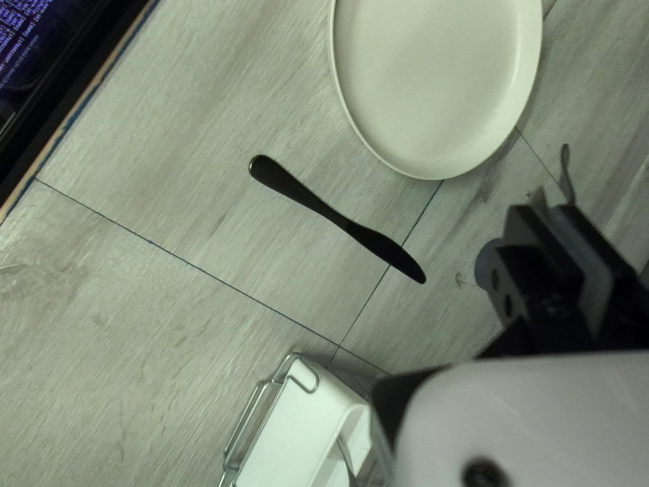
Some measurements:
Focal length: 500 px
What distance separates the spot at (208, 388) from the camera? Reply in plain English.
The camera is 447 millimetres from the spot at (208, 388).
please estimate depth for the spot at (101, 406)
Reply in plain English.
It's 403 millimetres away.
What depth does the camera see the spot at (148, 387) at? Reply in plain English.
The depth is 419 millimetres.
How far apart, point to point, are the spot at (208, 388) and the spot at (353, 60)? Reply in plain English.
Looks like 310 millimetres.
What is the distance between the camera and the spot at (344, 246)? Reply in plain English.
I'd estimate 482 millimetres.
